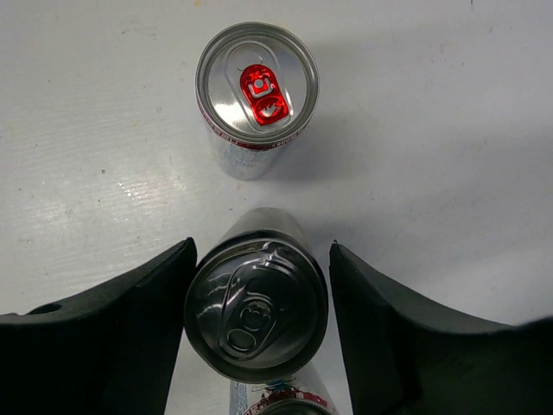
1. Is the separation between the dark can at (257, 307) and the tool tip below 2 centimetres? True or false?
False
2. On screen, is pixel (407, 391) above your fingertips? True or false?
False
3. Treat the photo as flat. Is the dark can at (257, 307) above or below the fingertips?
Below
